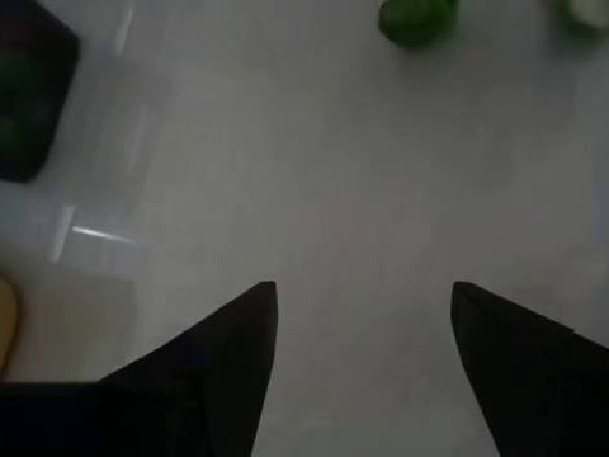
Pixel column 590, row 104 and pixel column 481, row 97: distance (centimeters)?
I get 5 centimeters.

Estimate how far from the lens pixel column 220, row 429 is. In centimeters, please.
About 7 centimeters from the camera.

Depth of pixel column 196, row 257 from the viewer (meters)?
Pixel column 196, row 257 sits about 0.25 meters away.

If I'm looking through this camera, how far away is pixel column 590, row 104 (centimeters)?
Estimated at 17 centimeters.

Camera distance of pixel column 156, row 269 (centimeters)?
26 centimeters.

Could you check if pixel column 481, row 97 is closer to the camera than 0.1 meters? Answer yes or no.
No

